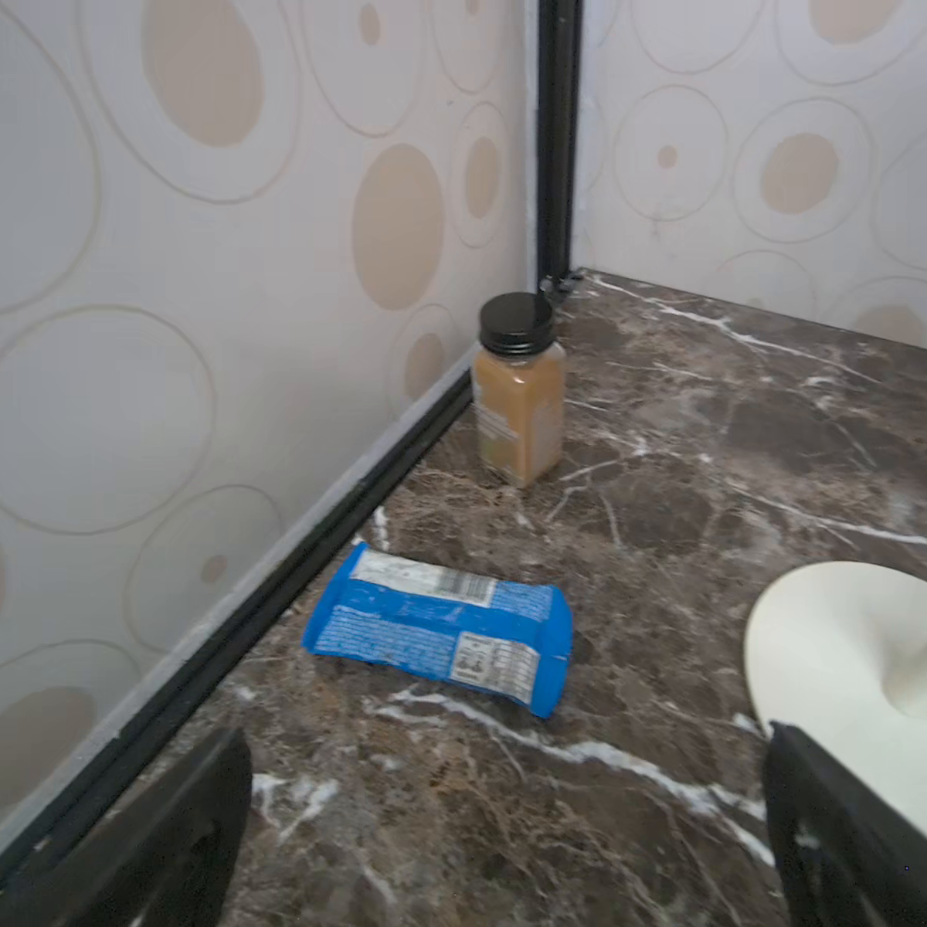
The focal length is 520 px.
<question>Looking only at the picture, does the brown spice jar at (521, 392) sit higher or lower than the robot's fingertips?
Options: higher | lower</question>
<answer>higher</answer>
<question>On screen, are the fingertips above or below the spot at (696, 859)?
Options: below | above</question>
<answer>above</answer>
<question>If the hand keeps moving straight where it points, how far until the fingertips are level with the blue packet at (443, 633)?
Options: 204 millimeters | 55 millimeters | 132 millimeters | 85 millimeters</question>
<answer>132 millimeters</answer>
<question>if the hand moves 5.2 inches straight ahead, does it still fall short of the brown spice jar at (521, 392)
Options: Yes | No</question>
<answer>Yes</answer>
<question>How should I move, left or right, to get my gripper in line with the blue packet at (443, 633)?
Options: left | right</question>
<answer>left</answer>
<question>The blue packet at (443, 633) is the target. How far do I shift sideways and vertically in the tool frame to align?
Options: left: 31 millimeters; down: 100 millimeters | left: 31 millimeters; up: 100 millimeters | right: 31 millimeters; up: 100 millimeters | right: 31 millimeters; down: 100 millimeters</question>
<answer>left: 31 millimeters; down: 100 millimeters</answer>
